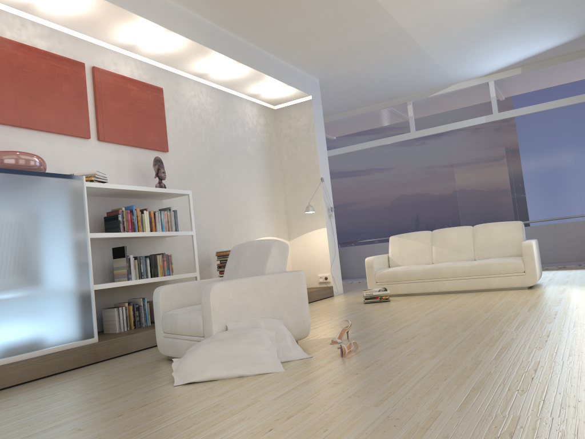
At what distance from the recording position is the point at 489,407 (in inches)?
80.9

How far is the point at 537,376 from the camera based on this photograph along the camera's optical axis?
7.92 ft

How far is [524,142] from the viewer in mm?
8974

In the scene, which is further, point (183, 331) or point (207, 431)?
point (183, 331)

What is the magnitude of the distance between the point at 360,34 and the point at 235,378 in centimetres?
530

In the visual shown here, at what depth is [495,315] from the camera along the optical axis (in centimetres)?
439

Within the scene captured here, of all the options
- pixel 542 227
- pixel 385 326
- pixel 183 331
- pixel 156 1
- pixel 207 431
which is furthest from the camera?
pixel 542 227

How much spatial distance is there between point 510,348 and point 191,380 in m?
1.94

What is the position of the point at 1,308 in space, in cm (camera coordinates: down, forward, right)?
(62, 355, -204)

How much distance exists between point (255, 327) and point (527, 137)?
735cm

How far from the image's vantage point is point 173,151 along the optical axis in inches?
247

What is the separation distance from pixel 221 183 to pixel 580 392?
5.50 meters

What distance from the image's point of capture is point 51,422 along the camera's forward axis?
253 centimetres

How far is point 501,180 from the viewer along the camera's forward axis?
30.0ft

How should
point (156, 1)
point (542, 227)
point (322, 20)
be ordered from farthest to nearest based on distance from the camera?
1. point (542, 227)
2. point (322, 20)
3. point (156, 1)

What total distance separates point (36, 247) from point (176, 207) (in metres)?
2.43

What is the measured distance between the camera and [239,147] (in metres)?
7.49

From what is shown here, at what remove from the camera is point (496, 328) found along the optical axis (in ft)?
12.3

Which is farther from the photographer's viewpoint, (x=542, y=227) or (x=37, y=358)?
(x=542, y=227)

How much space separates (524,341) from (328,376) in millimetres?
1325

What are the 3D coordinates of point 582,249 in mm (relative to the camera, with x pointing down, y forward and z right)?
(503, 8505, 4867)

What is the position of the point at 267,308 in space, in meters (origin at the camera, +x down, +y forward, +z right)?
(0.64, 3.64, -0.18)
